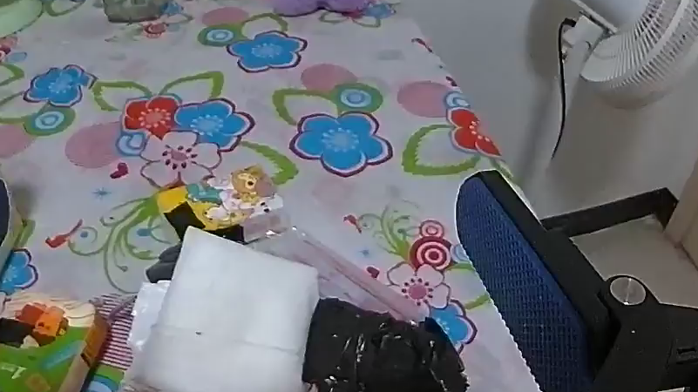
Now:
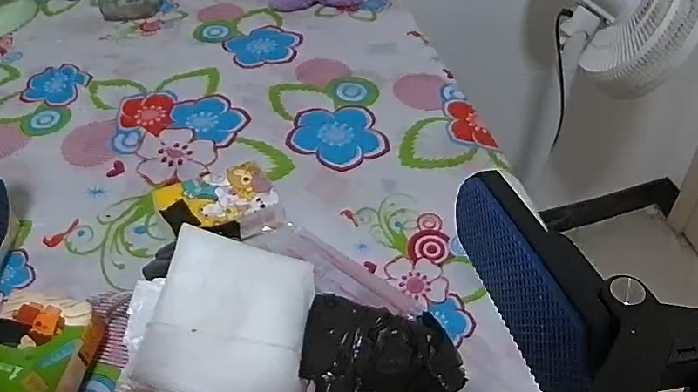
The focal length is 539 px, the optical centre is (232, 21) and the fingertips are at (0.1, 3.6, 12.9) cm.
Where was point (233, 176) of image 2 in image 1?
[237, 180]
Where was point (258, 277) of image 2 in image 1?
[263, 281]
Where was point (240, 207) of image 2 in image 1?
[245, 211]
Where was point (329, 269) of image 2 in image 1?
[333, 274]
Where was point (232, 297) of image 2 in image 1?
[237, 300]
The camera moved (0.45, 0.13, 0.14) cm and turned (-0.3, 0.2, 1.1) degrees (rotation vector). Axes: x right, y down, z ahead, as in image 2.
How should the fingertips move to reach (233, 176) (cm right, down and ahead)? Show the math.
In image 1: (237, 180)
Lens distortion: small
Corrected for the turn = (237, 180) rotated by (0.3, -0.2, -1.1) degrees = (238, 177)
Disparity in x = 238 - 233 = 5 px, too small to triangulate
Estimated depth: about 35.0 cm
Right of the camera: about 0.1 cm
Down from the camera: about 10.4 cm
From the fingertips = (right, down, depth) - fingertips = (0.1, 10.4, 35.0) - (0.1, 3.6, 12.9) = (0.0, 6.8, 22.1) cm
Between the fingers? no
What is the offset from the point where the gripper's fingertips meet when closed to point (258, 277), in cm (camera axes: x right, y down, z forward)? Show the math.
In image 1: (263, 281)
Lens distortion: too large to triangulate
Estimated depth: about 23.7 cm
Right of the camera: about 1.2 cm
Down from the camera: about 12.3 cm
From the fingertips = (right, down, depth) - fingertips = (1.2, 12.3, 23.7) - (0.1, 3.6, 12.9) = (1.1, 8.7, 10.8) cm
Between the fingers? no
